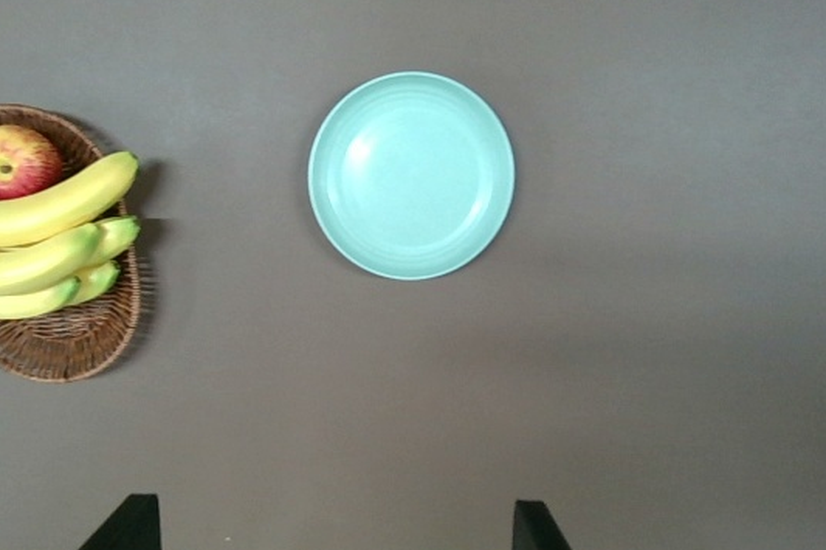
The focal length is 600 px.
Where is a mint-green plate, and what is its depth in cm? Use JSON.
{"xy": [409, 165], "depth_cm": 59.8}
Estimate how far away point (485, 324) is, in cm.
63.9
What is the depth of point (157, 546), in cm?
15.1
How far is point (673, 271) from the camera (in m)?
0.623
